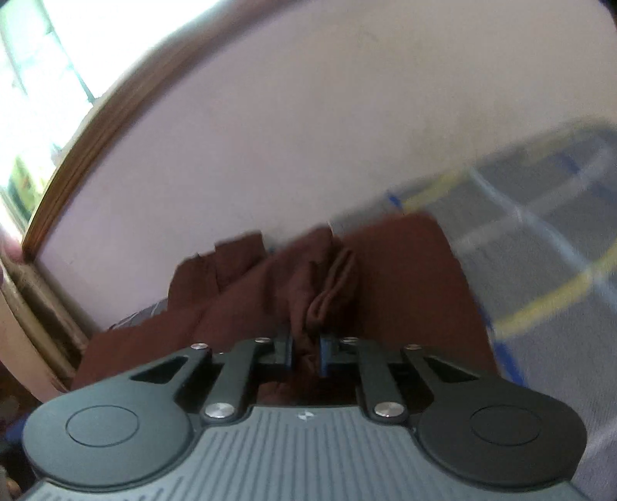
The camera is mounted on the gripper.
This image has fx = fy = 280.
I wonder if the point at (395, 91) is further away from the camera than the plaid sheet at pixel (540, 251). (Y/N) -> Y
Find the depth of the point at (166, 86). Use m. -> The point at (166, 86) appears at a camera distance of 0.379 m.
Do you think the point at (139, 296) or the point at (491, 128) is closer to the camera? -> Between the point at (139, 296) and the point at (491, 128), the lens is nearest to the point at (491, 128).
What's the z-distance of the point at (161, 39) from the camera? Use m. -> As far as I can tell, the point at (161, 39) is 0.343 m from the camera.
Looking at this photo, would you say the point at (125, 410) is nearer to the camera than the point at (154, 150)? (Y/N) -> Y
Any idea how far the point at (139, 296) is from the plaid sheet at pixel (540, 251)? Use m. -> distance from the point at (139, 296) to the plaid sheet at pixel (540, 251) is roughly 0.750 m
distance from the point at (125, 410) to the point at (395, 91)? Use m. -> A string stretched from the point at (125, 410) to the point at (395, 91) would measure 0.484 m.
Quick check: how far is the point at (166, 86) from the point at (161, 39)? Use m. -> distance from the point at (166, 86) to the point at (161, 39) is roughly 0.103 m
